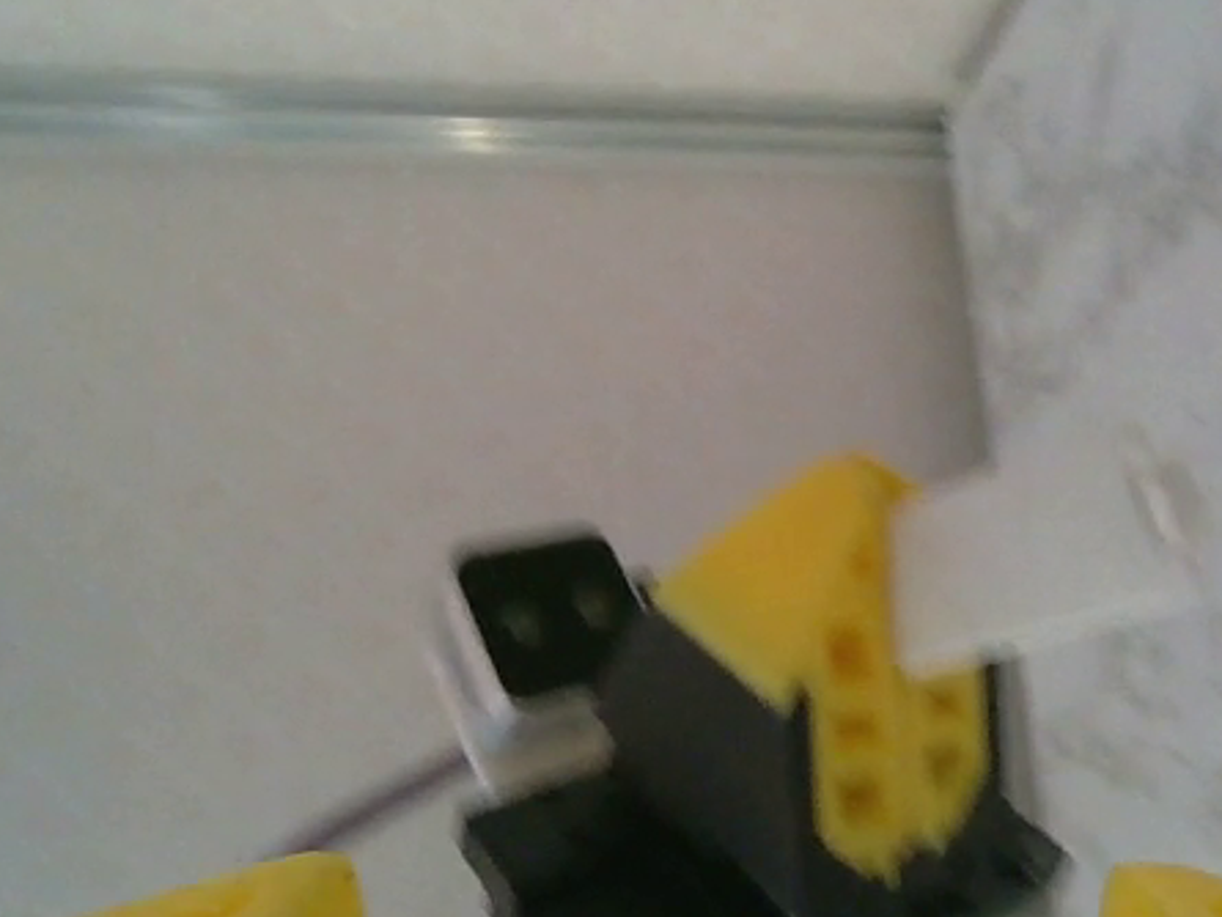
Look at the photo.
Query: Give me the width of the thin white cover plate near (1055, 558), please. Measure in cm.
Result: Around 2.5 centimetres.
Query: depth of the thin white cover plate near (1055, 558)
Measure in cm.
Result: Around 14.4 centimetres.
